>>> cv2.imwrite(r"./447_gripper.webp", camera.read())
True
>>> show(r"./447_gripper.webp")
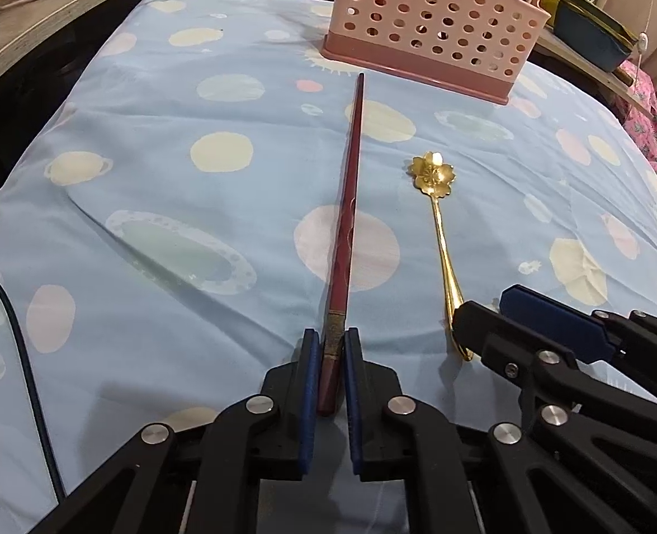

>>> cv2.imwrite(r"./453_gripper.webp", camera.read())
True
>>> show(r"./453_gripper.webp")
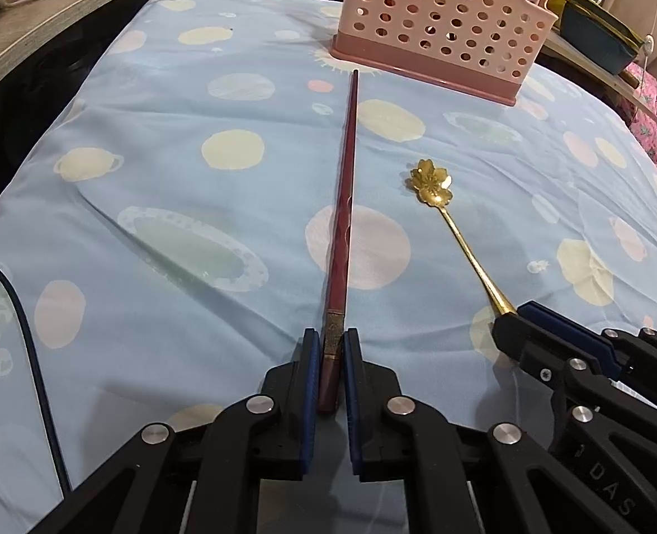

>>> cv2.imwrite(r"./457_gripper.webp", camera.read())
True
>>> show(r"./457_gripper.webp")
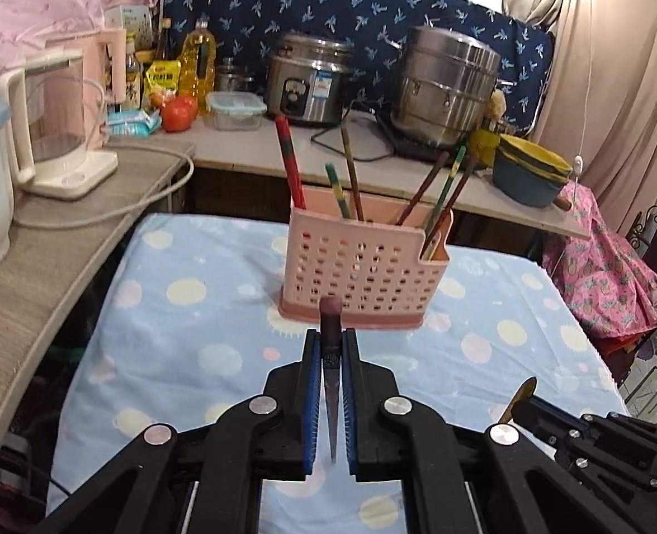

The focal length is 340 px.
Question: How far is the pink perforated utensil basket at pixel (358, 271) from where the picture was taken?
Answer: Approximately 366 mm

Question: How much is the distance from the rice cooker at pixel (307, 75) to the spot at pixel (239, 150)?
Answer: Approximately 303 mm

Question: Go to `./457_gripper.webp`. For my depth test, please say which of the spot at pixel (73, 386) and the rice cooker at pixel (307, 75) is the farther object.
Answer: The rice cooker at pixel (307, 75)

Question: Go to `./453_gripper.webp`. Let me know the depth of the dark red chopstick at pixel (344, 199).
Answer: Approximately 166 mm

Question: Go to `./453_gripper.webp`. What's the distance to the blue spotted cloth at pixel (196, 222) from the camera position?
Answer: Approximately 145 mm

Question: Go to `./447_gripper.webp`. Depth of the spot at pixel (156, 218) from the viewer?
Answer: Approximately 142 mm

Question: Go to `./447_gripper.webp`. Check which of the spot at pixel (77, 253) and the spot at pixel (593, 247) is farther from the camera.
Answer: The spot at pixel (593, 247)

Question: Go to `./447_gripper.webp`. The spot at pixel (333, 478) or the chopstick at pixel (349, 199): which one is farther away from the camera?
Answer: The chopstick at pixel (349, 199)

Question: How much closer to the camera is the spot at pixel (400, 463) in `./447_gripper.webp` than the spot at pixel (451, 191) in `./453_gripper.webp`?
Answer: 118 mm

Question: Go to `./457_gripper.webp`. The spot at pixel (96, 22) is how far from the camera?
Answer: Approximately 607 mm

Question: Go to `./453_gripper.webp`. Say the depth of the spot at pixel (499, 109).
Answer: Approximately 256 mm

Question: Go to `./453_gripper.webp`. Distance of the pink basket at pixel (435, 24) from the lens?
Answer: Approximately 216 mm

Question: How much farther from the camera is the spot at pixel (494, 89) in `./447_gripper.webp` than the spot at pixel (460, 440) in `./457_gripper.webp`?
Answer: 190 mm

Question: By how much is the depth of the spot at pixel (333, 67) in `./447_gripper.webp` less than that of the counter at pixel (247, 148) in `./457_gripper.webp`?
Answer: 480 mm

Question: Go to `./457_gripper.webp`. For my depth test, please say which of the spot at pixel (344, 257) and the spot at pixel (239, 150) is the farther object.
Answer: The spot at pixel (239, 150)

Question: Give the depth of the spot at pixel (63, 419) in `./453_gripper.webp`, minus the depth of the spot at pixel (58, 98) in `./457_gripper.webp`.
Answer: -301 mm

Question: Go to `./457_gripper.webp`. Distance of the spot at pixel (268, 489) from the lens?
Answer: Approximately 245 mm

